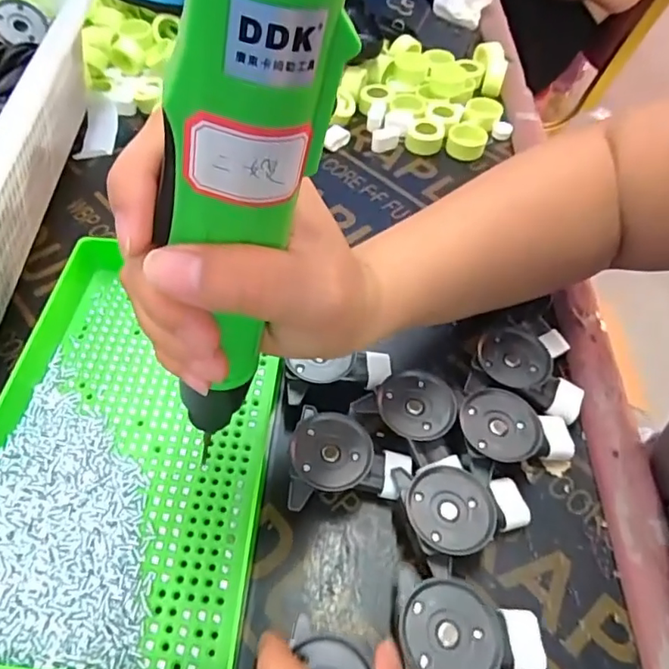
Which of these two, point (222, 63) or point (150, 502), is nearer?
point (222, 63)

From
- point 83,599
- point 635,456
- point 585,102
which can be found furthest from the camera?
point 585,102

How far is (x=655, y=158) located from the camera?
0.295 metres

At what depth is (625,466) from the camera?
0.314m

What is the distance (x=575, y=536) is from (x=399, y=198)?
276mm

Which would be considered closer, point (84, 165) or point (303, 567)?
point (303, 567)

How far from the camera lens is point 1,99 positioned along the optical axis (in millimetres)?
390

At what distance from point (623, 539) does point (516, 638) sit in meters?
0.079

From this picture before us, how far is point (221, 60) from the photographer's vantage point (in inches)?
4.76

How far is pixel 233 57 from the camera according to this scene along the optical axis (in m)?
0.120

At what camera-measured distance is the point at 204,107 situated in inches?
5.11

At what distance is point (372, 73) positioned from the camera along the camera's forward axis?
20.84 inches

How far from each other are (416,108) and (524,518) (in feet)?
1.253

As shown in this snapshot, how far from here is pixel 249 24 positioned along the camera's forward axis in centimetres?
11.4

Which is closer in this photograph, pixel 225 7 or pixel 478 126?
pixel 225 7

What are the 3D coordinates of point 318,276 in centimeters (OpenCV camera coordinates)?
(-0.5, -1.8, 16.8)

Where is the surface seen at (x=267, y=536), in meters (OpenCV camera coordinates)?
(-0.036, 0.105, 0.287)

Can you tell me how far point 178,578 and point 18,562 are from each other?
2.85 inches

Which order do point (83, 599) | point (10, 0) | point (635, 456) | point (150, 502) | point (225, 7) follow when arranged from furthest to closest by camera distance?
point (10, 0), point (635, 456), point (150, 502), point (83, 599), point (225, 7)

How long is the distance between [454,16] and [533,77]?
530 mm

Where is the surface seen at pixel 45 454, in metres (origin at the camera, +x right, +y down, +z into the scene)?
(-0.153, 0.063, 0.281)

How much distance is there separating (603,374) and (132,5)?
536mm

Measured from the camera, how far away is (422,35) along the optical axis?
0.585 m
